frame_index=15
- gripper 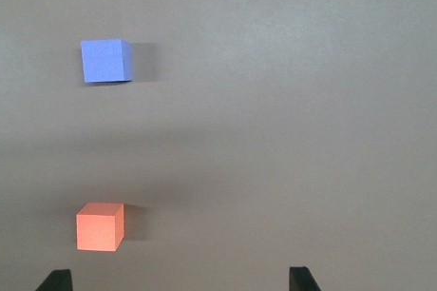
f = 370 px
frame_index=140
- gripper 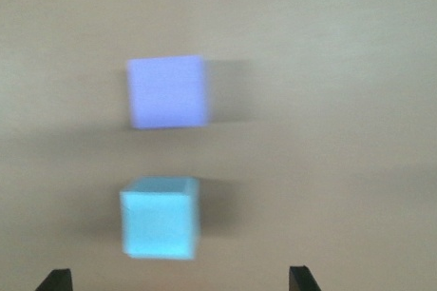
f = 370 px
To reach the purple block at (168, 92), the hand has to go left.
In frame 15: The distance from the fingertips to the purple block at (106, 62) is seventeen inches.
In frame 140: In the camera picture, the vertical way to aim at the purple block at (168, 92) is up.
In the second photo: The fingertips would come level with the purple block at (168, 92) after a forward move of six inches.
